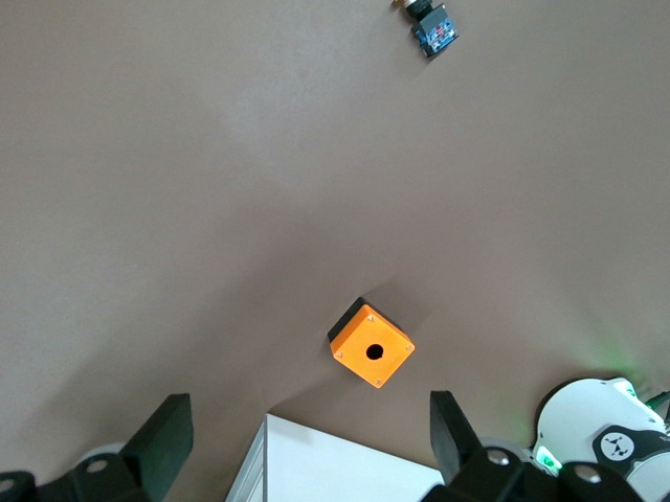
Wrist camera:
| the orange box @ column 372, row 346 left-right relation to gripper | right |
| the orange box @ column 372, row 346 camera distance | 50 cm |
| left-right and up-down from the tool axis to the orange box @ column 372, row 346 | right by 6 cm / down by 10 cm |
